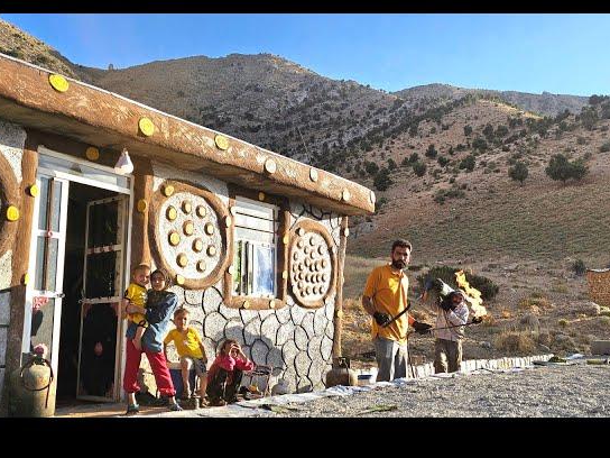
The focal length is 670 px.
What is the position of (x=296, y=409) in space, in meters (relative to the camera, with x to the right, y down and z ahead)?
(-0.07, 1.40, 5.29)

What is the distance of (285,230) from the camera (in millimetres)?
9239

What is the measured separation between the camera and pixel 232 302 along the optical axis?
8229mm

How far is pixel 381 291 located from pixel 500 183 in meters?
35.0

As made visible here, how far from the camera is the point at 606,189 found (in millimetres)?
37010

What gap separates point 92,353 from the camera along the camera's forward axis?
7407 mm

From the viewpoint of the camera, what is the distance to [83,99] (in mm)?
6136

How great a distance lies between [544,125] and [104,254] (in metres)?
45.7

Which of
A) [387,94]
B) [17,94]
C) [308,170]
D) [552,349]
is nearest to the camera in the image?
[17,94]

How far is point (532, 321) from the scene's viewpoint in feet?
61.5

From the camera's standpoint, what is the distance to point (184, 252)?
765 cm

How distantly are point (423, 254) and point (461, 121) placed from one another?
21.9 meters

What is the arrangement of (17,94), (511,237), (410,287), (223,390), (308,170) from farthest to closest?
(511,237)
(410,287)
(308,170)
(223,390)
(17,94)

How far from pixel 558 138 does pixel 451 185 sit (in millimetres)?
9424

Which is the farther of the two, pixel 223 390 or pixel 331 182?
pixel 331 182

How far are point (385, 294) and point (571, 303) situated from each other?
648 inches

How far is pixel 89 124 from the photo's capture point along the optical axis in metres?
6.16

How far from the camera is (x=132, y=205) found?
23.5 ft

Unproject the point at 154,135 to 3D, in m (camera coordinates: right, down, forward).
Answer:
(-1.51, -0.94, 6.76)

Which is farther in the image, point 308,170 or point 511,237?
point 511,237

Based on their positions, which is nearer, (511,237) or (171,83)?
(511,237)

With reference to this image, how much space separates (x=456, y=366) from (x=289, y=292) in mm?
2495

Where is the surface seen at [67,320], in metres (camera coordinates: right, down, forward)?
(-2.76, 1.06, 7.90)
